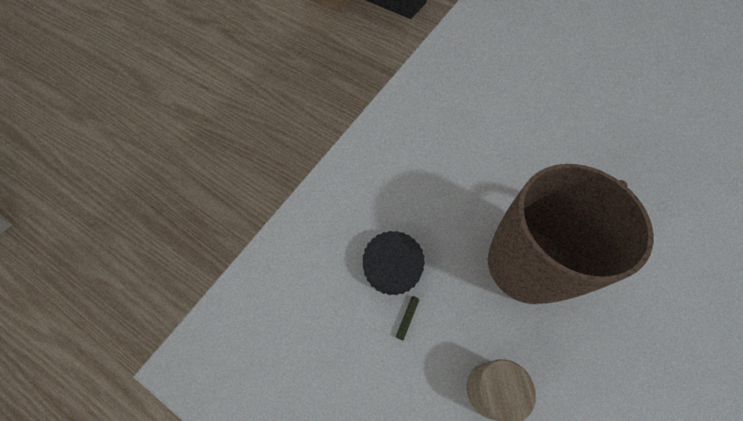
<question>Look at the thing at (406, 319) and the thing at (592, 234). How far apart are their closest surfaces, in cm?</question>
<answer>7.5</answer>
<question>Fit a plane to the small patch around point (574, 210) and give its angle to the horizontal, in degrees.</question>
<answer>86</answer>
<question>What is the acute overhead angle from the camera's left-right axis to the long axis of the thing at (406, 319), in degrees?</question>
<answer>66</answer>
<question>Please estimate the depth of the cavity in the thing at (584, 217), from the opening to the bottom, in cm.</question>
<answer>10.2</answer>
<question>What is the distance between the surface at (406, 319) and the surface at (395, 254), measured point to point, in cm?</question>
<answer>6.0</answer>
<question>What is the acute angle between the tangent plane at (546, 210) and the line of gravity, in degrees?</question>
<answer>6</answer>
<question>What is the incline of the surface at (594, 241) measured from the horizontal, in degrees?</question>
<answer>85</answer>
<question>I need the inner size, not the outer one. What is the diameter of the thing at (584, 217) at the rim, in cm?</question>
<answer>8.7</answer>
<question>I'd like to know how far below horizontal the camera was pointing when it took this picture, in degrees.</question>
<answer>63</answer>
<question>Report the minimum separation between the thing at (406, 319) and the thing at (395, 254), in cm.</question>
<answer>0.6</answer>
